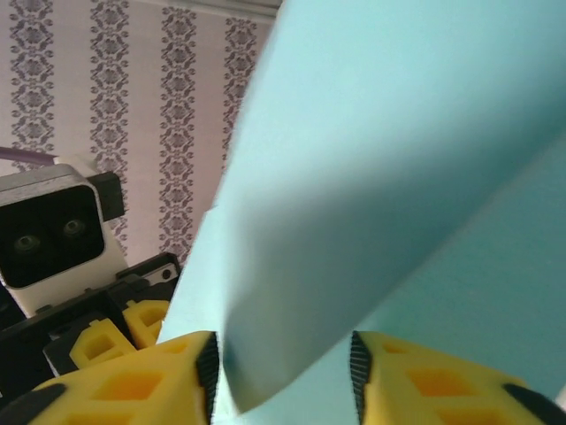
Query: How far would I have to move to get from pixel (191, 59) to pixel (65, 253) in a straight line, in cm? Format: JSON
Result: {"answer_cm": 69.0}
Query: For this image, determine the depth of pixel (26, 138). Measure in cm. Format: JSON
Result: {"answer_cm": 66.8}
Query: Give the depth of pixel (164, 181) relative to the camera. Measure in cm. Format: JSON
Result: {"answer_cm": 74.7}
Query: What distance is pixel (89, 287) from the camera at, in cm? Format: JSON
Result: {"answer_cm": 17.9}
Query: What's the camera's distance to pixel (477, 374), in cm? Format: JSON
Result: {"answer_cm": 6.6}
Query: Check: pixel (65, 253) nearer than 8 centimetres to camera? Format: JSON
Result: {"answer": false}
